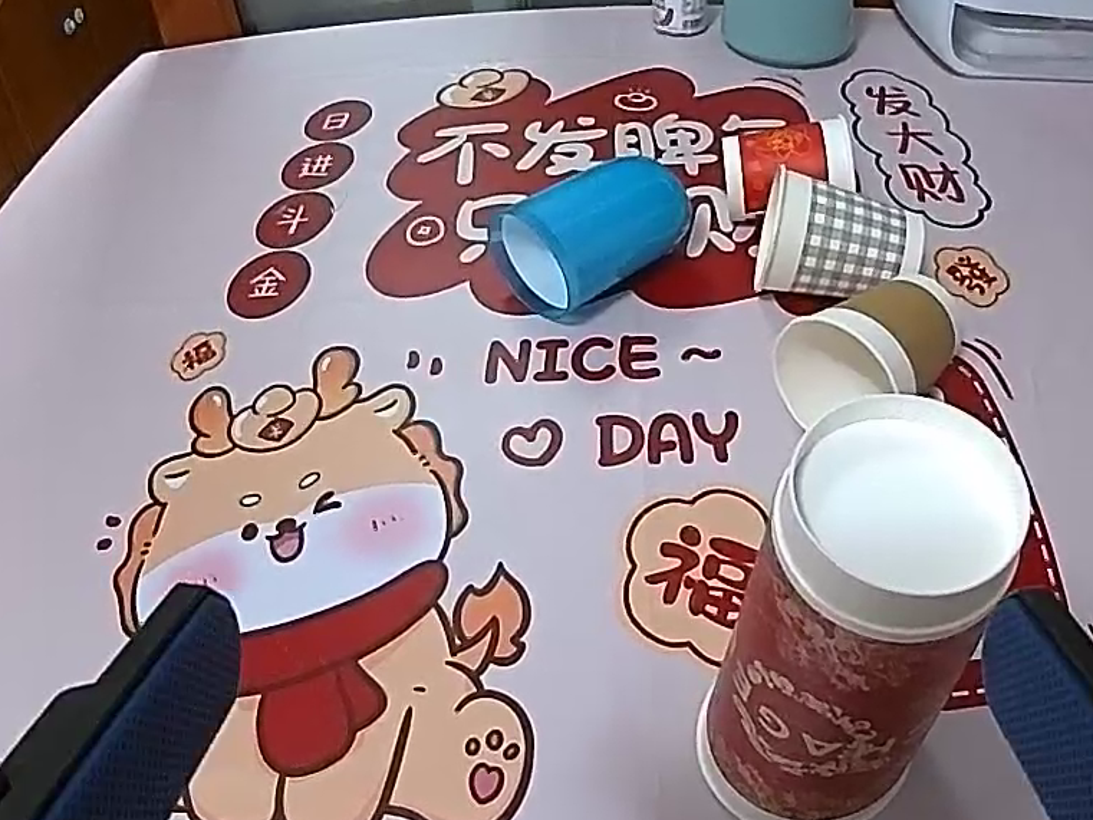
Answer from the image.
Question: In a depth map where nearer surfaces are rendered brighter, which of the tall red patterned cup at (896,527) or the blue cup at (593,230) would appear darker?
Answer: the blue cup

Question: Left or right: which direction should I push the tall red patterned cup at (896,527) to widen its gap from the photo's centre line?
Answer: right

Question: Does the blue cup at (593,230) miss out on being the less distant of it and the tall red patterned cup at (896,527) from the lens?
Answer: yes

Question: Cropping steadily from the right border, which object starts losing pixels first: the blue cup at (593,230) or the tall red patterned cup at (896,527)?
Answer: the tall red patterned cup

